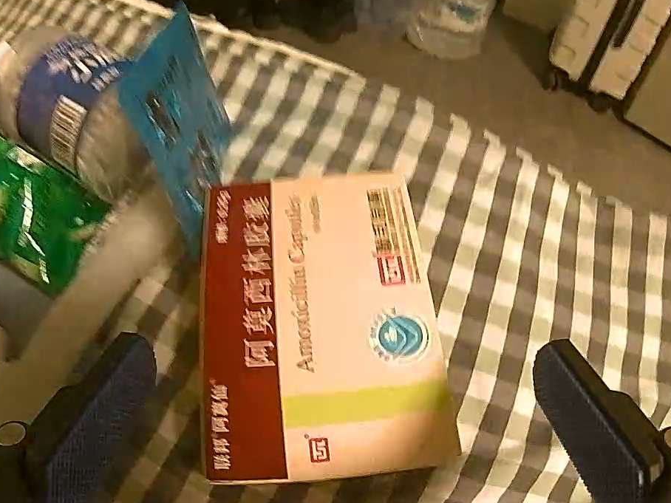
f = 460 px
If you wanted to hide one of these under the other, which would go underneath, the box at (x=319, y=343) or the suitcase at (x=624, y=2)? The box
Is the arm more likely to bump nearby things while moving the box at (x=319, y=343) than while moving the suitcase at (x=624, y=2)? No
Measured horizontally, which side edge of the photo is a longer distance from the suitcase at (x=624, y=2): left or right? Left
